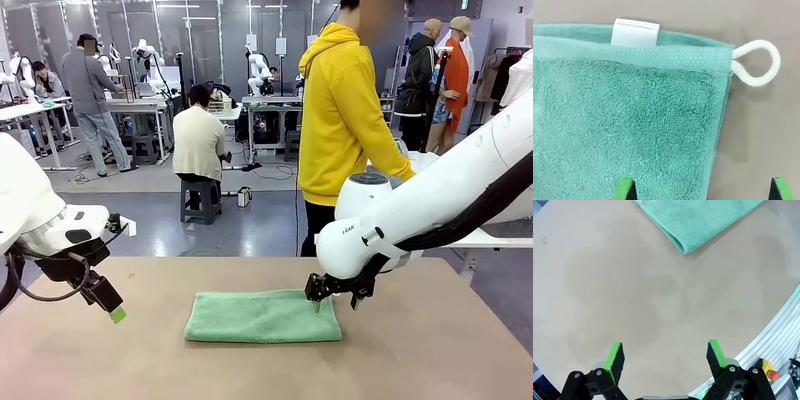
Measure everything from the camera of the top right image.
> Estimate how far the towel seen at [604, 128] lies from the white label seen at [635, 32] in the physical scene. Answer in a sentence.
The segment joining the white label seen at [635, 32] and the towel seen at [604, 128] has a length of 0.073 m.
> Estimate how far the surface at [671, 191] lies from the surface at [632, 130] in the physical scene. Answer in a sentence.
The segment joining the surface at [632, 130] and the surface at [671, 191] has a length of 0.056 m.
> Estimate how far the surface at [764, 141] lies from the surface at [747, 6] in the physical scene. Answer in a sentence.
The segment joining the surface at [747, 6] and the surface at [764, 141] has a length of 0.096 m.
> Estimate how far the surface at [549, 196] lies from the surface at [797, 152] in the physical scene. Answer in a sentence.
The segment joining the surface at [797, 152] and the surface at [549, 196] has a length of 0.224 m.
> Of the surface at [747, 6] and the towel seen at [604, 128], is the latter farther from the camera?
yes
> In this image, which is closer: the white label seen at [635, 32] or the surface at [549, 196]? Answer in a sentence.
Of the two, the white label seen at [635, 32] and the surface at [549, 196], the one nearest the camera is the white label seen at [635, 32].
